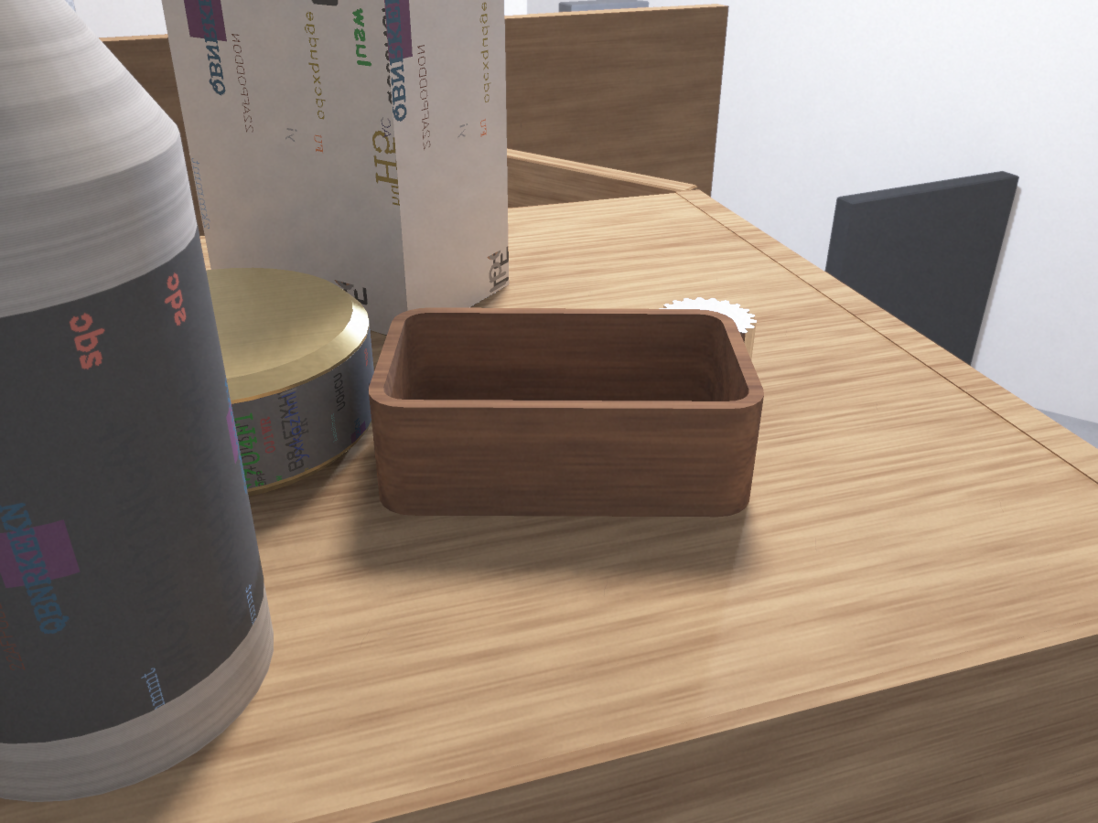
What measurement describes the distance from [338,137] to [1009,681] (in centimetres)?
24.5

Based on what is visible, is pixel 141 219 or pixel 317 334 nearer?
pixel 141 219

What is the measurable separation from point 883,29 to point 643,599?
283.2cm

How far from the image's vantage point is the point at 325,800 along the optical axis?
166 mm

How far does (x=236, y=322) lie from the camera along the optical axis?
257mm

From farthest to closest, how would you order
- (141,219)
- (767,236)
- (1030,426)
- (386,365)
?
(767,236), (1030,426), (386,365), (141,219)

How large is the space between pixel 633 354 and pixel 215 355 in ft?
0.47

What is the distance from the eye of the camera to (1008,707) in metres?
0.21

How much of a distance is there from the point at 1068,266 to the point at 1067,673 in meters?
2.83

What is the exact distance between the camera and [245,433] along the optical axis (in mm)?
233

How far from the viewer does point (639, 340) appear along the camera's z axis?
0.28 meters

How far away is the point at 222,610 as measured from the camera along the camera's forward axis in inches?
6.72

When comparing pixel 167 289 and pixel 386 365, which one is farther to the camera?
pixel 386 365

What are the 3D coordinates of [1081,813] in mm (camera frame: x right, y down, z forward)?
(138, 104, 243)

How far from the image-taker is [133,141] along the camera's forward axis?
13.3 cm

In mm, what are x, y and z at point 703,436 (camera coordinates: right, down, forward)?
(37, 6, 227)

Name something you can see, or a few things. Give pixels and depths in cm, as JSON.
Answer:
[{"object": "tray", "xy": [565, 435], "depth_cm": 22.7}]

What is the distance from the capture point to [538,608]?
0.687 feet
